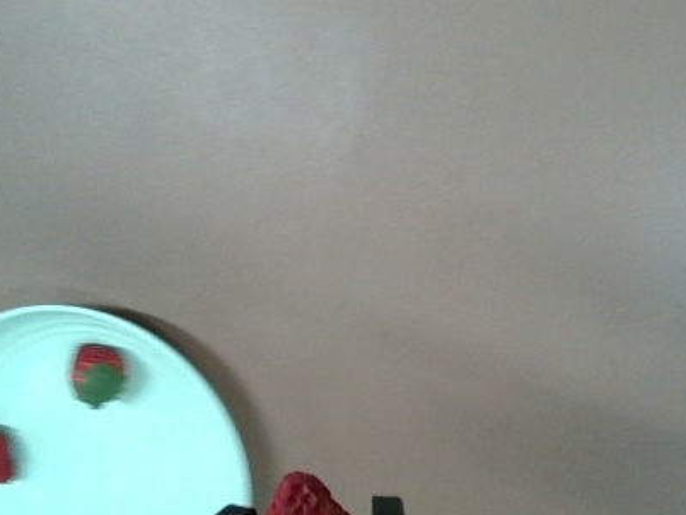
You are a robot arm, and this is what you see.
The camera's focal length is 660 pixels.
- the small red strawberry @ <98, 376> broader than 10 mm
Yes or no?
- Yes.
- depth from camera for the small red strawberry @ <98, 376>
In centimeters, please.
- Around 34.3 cm.
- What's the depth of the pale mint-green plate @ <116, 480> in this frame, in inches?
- Approximately 15.1 in.
